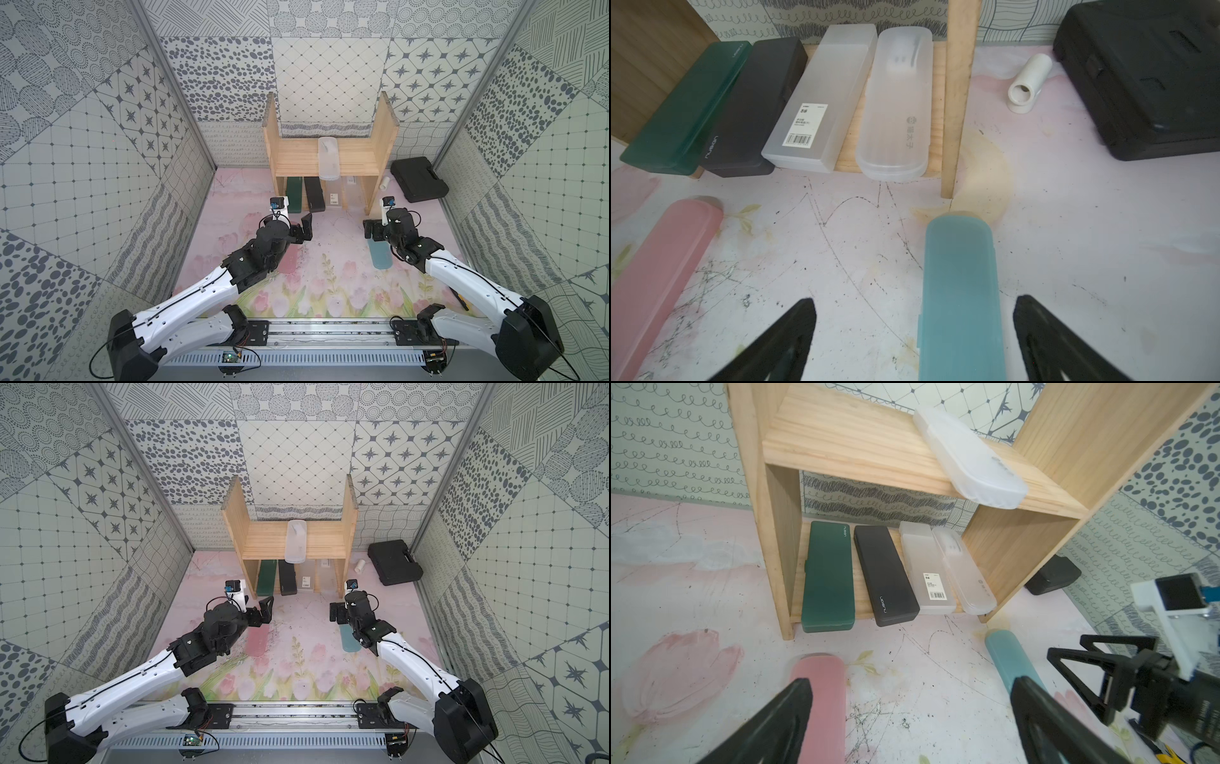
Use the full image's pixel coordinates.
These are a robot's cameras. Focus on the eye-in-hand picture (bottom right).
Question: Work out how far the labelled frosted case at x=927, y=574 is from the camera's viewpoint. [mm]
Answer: About 393 millimetres from the camera.

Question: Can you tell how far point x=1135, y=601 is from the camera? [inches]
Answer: 9.1 inches, roughly.

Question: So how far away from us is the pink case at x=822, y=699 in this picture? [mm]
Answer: The depth is 289 millimetres.

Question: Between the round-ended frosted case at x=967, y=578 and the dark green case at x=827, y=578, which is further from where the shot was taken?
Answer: My answer is the round-ended frosted case.

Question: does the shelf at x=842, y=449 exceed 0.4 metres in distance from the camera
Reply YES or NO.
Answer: NO

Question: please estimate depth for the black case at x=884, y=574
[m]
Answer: Around 0.361 metres.

